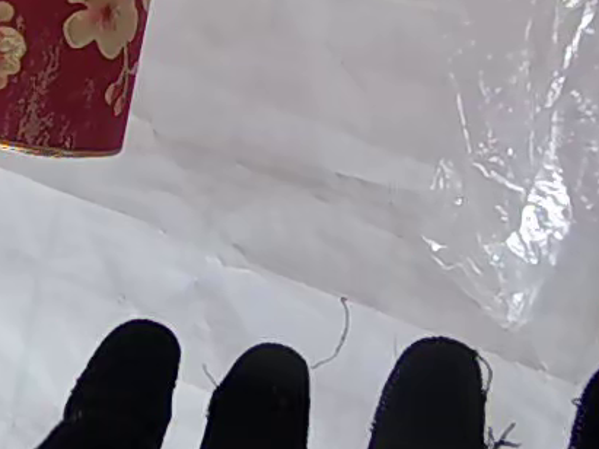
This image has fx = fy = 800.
Query: How far do you reckon pixel x=398, y=79 is from pixel x=389, y=207? (in meters)
Result: about 0.081 m
Query: In the actual world, pixel x=500, y=413 is how far from pixel x=220, y=363? (in meters)
Result: about 0.179 m
Query: Range to pixel x=220, y=363? (in meters)
Result: about 0.552 m
Query: In the actual world, pixel x=194, y=293 is how far from pixel x=12, y=306? (in meters)
Result: about 0.147 m
Query: Depth to pixel x=389, y=352, please. (in meters)
Result: about 0.521 m
Query: Does the gap between the lens and pixel x=194, y=293 exceed 0.26 m? (Y/N)
Result: Y
Query: I need to know: is pixel x=500, y=413 over 0.38 m from the camera? (Y/N)
Result: Y
Query: i need the depth for pixel x=398, y=79
(in meters)
Result: about 0.516 m
